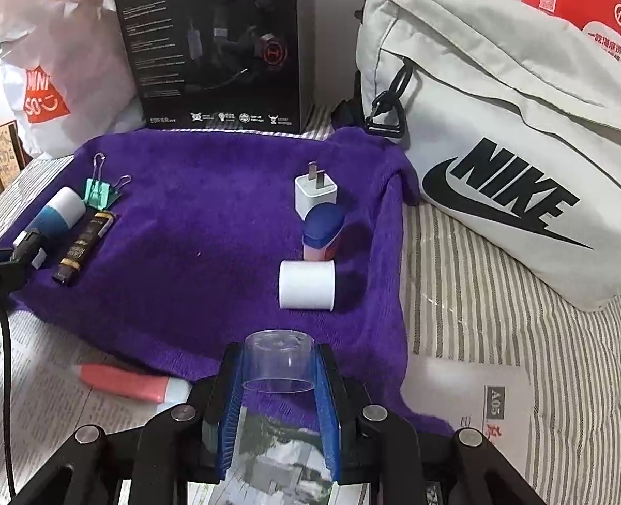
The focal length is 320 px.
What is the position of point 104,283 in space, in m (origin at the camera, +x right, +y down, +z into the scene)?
(-0.154, 0.021, 0.201)

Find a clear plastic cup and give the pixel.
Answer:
(279, 362)

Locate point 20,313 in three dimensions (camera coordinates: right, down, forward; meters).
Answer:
(-0.244, 0.048, 0.182)

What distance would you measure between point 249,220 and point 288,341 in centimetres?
15.3

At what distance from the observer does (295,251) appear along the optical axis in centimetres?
22.4

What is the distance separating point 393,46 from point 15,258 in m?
0.300

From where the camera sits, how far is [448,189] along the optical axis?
23.1cm

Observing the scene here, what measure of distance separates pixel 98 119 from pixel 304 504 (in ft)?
1.454

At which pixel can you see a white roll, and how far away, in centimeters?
(306, 284), 17.6 centimeters

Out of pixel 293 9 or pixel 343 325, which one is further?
pixel 293 9

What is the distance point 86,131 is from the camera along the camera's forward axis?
0.312m

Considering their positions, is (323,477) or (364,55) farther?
(364,55)

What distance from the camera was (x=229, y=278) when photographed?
8.17 inches

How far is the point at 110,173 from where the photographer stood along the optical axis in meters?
0.286

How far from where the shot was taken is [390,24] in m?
0.191

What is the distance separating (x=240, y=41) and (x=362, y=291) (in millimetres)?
267

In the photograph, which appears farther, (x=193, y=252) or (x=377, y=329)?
(x=193, y=252)

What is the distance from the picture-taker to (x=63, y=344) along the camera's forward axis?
0.559 ft

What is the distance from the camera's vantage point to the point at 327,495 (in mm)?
126
